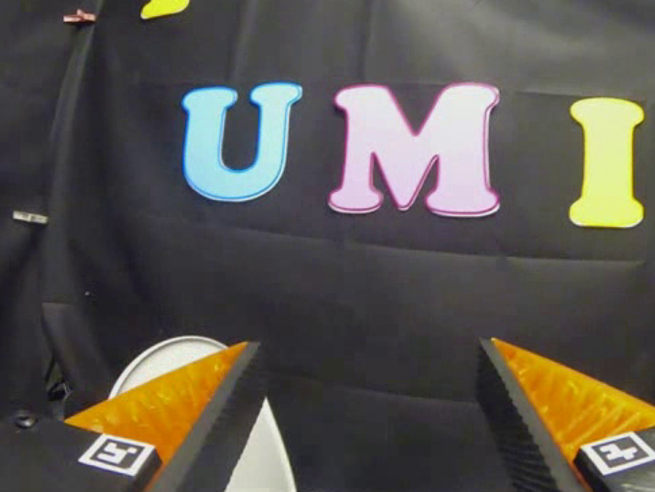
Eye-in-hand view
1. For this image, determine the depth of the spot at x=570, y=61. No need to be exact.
0.74m
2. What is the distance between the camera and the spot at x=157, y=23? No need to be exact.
1.10m
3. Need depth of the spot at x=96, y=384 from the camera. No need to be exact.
1.38m
